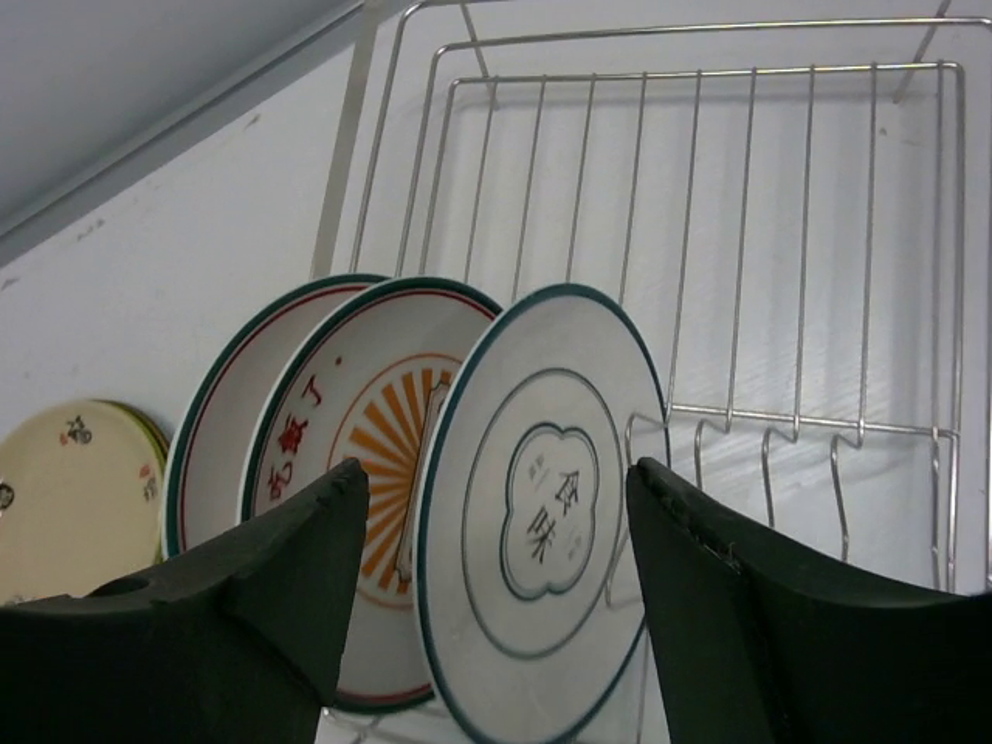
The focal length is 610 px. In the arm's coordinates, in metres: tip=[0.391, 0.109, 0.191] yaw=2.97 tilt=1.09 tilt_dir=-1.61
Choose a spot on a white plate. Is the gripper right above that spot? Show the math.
White plate: at (521, 518)
Where the gripper would land: (564, 490)
Error right in the picture ≈ -0.012 m
Error up in the picture ≈ -0.010 m
Picture right, in the arm's axes = (cos(yaw), sin(yaw)) = (cos(2.97), sin(2.97)) = (-0.985, 0.171)
Picture up, in the arm's axes = (-sin(yaw), cos(yaw)) = (-0.171, -0.985)
Move = error right * picture right + error up * picture up = -0.012 * (-0.985, 0.171) + (-0.010) * (-0.171, -0.985) = (0.014, 0.008) m
Target = tip + move = (0.391, 0.109) + (0.014, 0.008) = (0.405, 0.117) m
Distance to move = sqrt(0.014^2 + 0.008^2) = 0.016 m
Lined up (within 0.02 m)? 0.016 < 0.02, so yes
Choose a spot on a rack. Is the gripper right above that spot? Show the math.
Rack: at (772, 189)
Where the gripper would land: (564, 490)
Error right in the picture ≈ 0.107 m
Error up in the picture ≈ 0.162 m
Picture right, in the arm's axes = (cos(yaw), sin(yaw)) = (cos(2.97), sin(2.97)) = (-0.985, 0.171)
Picture up, in the arm's axes = (-sin(yaw), cos(yaw)) = (-0.171, -0.985)
Move = error right * picture right + error up * picture up = 0.107 * (-0.985, 0.171) + 0.162 * (-0.171, -0.985) = (-0.133, -0.141) m
Target = tip + move = (0.391, 0.109) + (-0.133, -0.141) = (0.258, -0.032) m
Distance to move = sqrt((-0.133)^2 + (-0.141)^2) = 0.194 m
Lined up (within 0.02 m)? 0.194 >= 0.02, so no
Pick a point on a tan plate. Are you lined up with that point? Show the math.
Tan plate: at (81, 468)
Where the gripper would land: (564, 490)
Error right in the picture ≈ -0.320 m
Error up in the picture ≈ 0.024 m
Picture right, in the arm's axes = (cos(yaw), sin(yaw)) = (cos(2.97), sin(2.97)) = (-0.985, 0.171)
Picture up, in the arm's axes = (-sin(yaw), cos(yaw)) = (-0.171, -0.985)
Move = error right * picture right + error up * picture up = -0.320 * (-0.985, 0.171) + 0.024 * (-0.171, -0.985) = (0.311, -0.078) m
Target = tip + move = (0.391, 0.109) + (0.311, -0.078) = (0.702, 0.031) m
Distance to move = sqrt(0.311^2 + (-0.078)^2) = 0.321 m
Lined up (within 0.02 m)? 0.321 >= 0.02, so no
